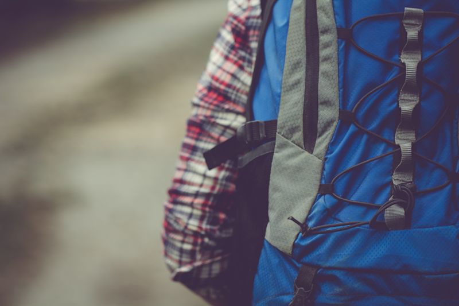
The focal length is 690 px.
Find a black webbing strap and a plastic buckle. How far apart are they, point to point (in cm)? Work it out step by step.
Black webbing strap: at (241, 142), depth ≈ 92.5 cm
Plastic buckle: at (251, 132), depth ≈ 89.6 cm
Offset in the image plane ≈ 1.8 cm
Depth offset = 92.5 − 89.6 = 2.9 cm
Straight-line distance = √(offset in the image plane² + depth offset²) = √(1.8² + 2.9²) = 3.4 cm
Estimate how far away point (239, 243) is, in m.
0.941
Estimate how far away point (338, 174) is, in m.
0.822
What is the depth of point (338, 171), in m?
0.829
